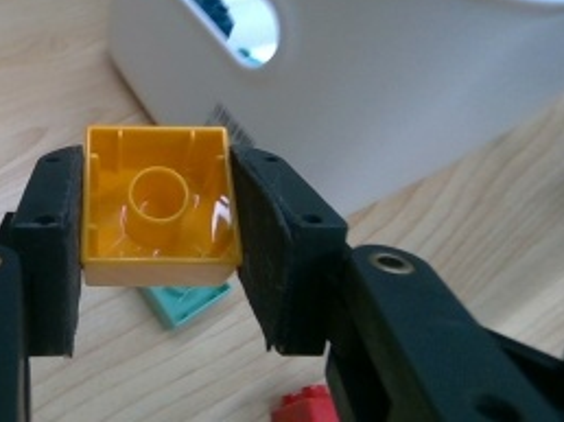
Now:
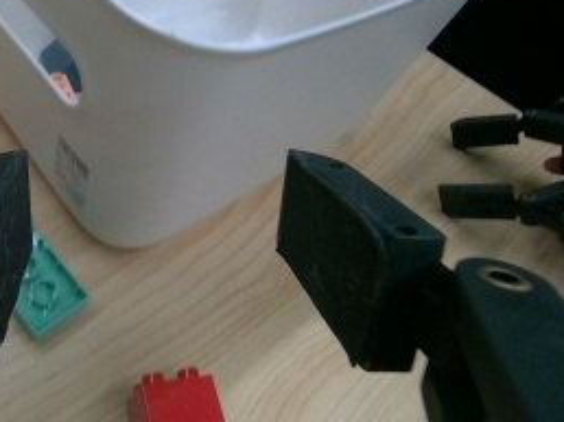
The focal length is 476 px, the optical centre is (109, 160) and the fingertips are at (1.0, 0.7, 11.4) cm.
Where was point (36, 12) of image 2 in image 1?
out of view
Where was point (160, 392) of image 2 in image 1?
[325, 406]
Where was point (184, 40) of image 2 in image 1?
out of view
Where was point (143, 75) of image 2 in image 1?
[388, 30]
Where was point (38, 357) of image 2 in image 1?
[172, 349]
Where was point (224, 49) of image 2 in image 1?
out of view
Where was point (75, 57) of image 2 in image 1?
[281, 10]
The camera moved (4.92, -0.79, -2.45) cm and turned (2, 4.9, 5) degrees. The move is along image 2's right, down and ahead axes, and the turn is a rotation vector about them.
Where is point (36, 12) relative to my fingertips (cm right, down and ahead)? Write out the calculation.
Match in image 1: out of view, so can't triangulate
Depth by eye ≈ 19.2 cm
Right of the camera = (x - centre x) × depth / focal length = (36 - 109) × 19.2 / 476 = -2.9 cm
Down from the camera = (y - centre y) × depth / focal length = (12 - 160) × 19.2 / 476 = -6.0 cm
From the fingertips = (right, down, depth) - fingertips = (-2.9, -6.0, 19.2) - (1.0, 0.7, 11.4) = (-3.9, -6.7, 7.8) cm
If I closed now, would that point be between the fingertips? no
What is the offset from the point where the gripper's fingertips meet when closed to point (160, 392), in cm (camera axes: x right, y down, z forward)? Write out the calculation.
Match in image 1: (325, 406)
Lens distortion: small
Corrected for the turn = (325, 406) rotated by (-2, -4.9, -5) degrees = (302, 400)
Shift in x = 302 - 160 = 142 px
Pixels from centre = 302 - 109 = 193 px
Depth = (focal length × move right - pixels from centre × move ahead) / shift = (476 × 4.92 - 193 × (-2.45)) / 142 = (2341.92 - (-472.85)) / 142 = 2814.77 / 142 = 19.8 cm
Right of the camera = (x - centre x) × depth / focal length = (160 - 109) × 19.8 / 476 = 2.1 cm
Down from the camera = (y - centre y) × depth / focal length = (392 - 160) × 19.8 / 476 = 9.7 cm
From the fingertips = (right, down, depth) - fingertips = (2.1, 9.7, 19.8) - (1.0, 0.7, 11.4) = (1.1, 9.0, 8.4) cm
If I closed now, would that point be between the fingertips? no
